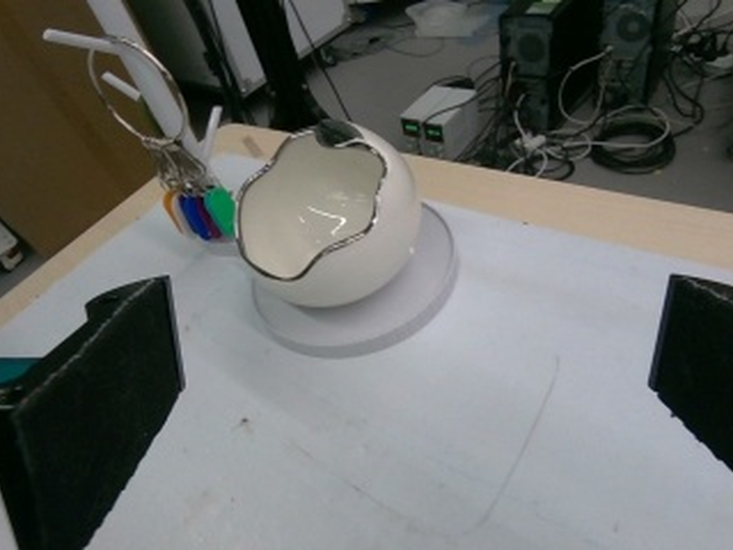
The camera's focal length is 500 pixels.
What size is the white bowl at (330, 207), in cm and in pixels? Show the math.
Actual size ≈ 12.4 cm
Edges: (266, 285), (395, 149)
Apparent size = √((395 − 266)² + (285 − 149)²) = 187 px
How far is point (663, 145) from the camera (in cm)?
138.4
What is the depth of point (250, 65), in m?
2.060
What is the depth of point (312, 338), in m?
0.356
